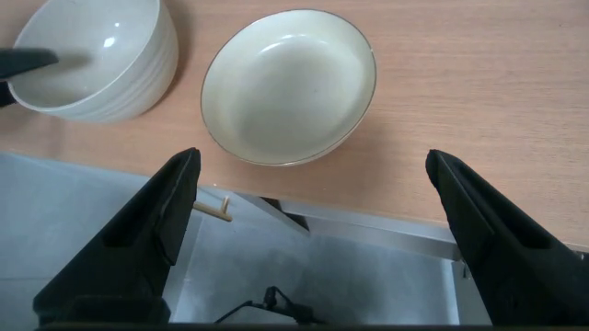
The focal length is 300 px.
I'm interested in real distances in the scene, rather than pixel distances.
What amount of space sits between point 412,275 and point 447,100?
732mm

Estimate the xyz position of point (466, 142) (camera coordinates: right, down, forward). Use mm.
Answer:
(130, -17, 228)

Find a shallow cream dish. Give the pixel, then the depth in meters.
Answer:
(290, 83), 0.290 meters

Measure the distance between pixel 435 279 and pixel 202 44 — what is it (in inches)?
32.39

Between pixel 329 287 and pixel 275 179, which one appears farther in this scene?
pixel 329 287

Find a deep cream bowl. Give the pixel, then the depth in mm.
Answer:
(92, 55), 311 mm

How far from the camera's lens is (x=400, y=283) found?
85.2 cm

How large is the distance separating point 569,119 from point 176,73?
14.06 inches

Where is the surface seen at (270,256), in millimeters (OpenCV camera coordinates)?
(-81, 304, 1001)

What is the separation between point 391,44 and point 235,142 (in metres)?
0.171

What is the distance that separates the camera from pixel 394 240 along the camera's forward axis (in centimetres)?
85.2

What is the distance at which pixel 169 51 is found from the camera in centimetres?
27.6

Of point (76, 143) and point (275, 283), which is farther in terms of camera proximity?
point (275, 283)

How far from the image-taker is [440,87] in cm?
25.1

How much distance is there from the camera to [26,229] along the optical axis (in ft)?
1.774

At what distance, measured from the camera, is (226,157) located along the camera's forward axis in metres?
0.274

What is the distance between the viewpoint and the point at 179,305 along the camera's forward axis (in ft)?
3.515

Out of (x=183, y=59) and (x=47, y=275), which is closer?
(x=183, y=59)

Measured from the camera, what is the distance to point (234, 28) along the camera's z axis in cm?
34.1
